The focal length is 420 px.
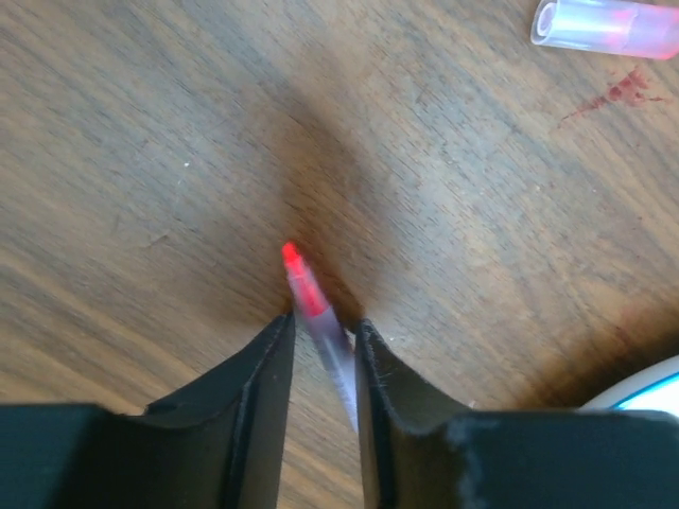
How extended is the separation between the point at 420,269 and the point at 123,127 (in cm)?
10.3

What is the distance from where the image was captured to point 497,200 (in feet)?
0.443

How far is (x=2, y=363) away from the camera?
15.1cm

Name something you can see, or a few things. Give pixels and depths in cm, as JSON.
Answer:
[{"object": "thin reddish pen", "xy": [305, 290], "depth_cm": 14.0}, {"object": "pale pink cap", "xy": [604, 23], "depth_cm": 10.7}]

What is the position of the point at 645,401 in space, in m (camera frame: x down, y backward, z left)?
(0.052, -0.150, -0.110)

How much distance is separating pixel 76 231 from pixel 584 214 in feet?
0.550

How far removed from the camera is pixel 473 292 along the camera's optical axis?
14.8 cm

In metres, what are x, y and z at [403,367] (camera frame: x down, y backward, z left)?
(0.026, -0.097, -0.013)

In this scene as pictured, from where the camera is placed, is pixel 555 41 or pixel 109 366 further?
pixel 109 366

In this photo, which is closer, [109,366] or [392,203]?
[392,203]

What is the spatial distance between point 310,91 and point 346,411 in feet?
0.398

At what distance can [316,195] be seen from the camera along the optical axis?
5.18 inches

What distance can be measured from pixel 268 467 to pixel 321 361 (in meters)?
0.062

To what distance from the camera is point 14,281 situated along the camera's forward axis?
13.8 centimetres

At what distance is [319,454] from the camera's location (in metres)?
0.177

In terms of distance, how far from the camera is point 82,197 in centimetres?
12.8

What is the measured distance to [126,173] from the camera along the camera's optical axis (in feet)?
0.413
